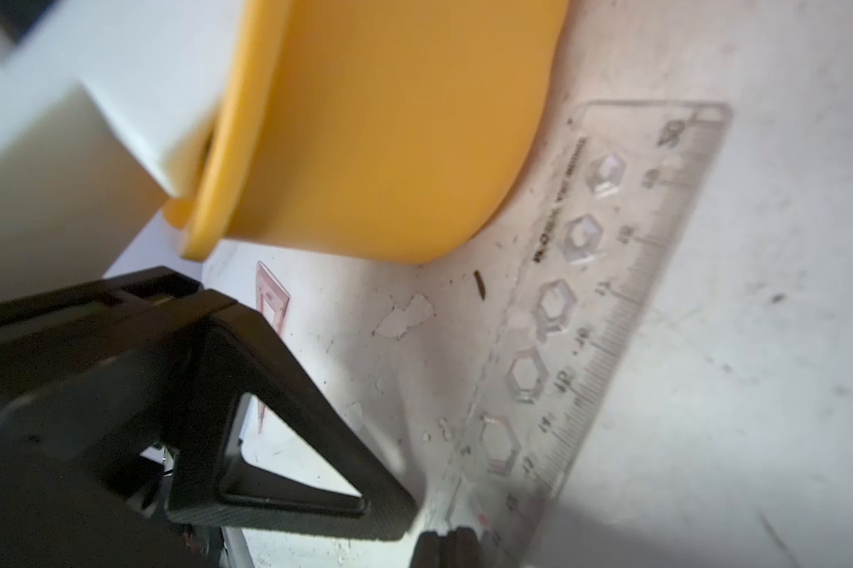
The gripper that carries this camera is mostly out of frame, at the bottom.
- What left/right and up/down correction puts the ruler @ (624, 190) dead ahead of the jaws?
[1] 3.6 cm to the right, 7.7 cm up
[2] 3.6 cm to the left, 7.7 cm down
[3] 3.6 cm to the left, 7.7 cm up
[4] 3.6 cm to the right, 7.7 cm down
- 1
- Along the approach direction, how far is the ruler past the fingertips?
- 2.0 cm
